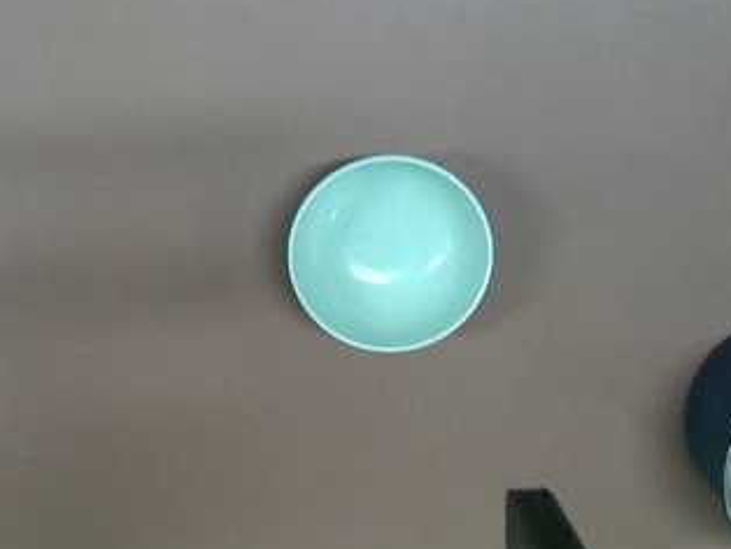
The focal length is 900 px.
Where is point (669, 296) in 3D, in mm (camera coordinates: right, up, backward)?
(216, -14, -666)

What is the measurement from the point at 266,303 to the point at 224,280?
1.38 inches

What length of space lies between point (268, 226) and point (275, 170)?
41 mm

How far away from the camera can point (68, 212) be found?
2.087 ft

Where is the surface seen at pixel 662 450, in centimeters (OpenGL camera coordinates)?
(22.0, -12.9, -70.4)

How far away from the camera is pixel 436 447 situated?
0.70m

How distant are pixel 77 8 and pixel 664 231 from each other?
0.44m

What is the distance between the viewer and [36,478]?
2.301ft

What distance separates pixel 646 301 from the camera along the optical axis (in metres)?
0.67

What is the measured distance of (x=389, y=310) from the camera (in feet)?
2.11

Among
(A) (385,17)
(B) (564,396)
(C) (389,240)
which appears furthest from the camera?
(B) (564,396)

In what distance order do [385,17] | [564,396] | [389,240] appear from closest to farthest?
[385,17], [389,240], [564,396]

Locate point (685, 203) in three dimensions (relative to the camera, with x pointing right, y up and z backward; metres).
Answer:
(0.223, 0.051, -0.644)

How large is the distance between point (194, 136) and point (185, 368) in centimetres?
17.6

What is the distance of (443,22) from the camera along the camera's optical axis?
60.1 centimetres

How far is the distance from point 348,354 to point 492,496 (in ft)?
0.52

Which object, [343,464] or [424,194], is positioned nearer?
[424,194]

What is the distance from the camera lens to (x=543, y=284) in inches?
26.05

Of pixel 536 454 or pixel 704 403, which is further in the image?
pixel 536 454

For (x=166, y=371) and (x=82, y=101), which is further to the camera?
(x=166, y=371)

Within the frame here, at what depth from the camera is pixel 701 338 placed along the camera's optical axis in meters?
0.68

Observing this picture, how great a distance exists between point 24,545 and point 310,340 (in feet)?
0.94

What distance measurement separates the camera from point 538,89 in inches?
24.29
